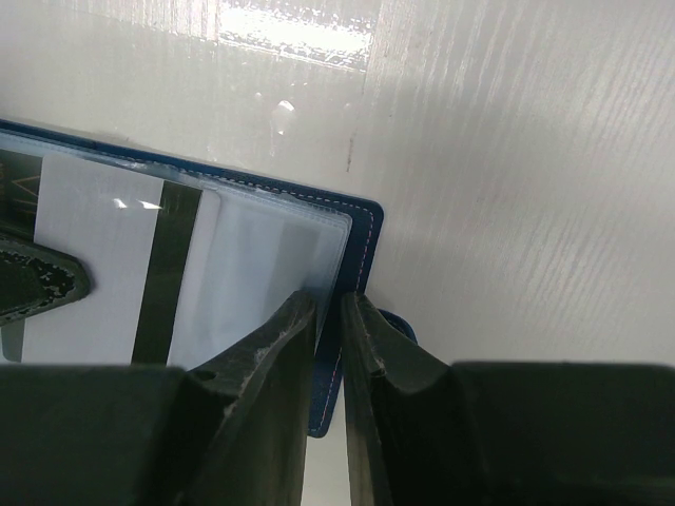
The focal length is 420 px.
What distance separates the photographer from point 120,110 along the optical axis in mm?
140

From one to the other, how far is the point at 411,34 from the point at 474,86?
27 mm

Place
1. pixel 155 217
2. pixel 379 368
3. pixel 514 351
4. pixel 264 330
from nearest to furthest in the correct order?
pixel 379 368 → pixel 264 330 → pixel 155 217 → pixel 514 351

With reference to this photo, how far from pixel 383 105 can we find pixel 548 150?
0.198 feet

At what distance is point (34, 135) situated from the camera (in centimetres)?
14.3

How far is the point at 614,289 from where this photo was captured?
0.530 feet

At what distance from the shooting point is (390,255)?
15.7cm

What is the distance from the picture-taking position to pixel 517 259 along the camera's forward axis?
0.517 ft

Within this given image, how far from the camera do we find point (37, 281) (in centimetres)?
14.6

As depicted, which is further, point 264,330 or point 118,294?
point 118,294

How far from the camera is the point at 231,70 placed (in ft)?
0.45

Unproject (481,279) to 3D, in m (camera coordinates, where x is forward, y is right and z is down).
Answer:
(0.160, 0.056, 0.011)

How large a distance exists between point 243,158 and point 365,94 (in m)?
0.05

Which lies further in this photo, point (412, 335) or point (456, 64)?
point (412, 335)

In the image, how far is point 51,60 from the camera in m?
0.14

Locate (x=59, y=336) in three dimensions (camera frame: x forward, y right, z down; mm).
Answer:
(166, -113, 34)

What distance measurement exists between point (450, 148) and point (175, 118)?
96 millimetres
